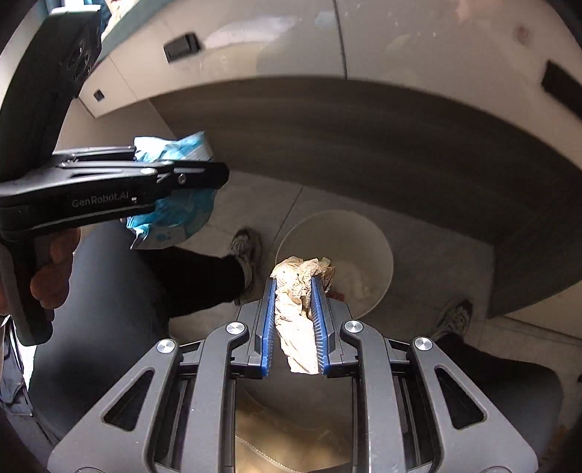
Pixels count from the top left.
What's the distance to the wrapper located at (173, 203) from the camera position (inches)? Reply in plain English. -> The wrapper located at (173, 203) is at a depth of 4.9 inches.
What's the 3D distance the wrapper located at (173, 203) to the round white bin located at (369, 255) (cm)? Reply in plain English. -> The distance from the wrapper located at (173, 203) to the round white bin located at (369, 255) is 51.4 centimetres.
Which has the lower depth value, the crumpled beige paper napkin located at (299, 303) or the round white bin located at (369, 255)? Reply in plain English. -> Between the crumpled beige paper napkin located at (299, 303) and the round white bin located at (369, 255), the one that comes first in depth is the crumpled beige paper napkin.
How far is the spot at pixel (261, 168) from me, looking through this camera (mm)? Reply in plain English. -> The spot at pixel (261, 168) is at a depth of 903 millimetres.
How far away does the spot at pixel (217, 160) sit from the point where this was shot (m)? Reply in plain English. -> The spot at pixel (217, 160) appears at a camera distance of 1.003 metres.
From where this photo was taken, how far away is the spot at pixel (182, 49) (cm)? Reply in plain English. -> In this image, the depth of the spot at pixel (182, 49) is roughly 20.3 centimetres.
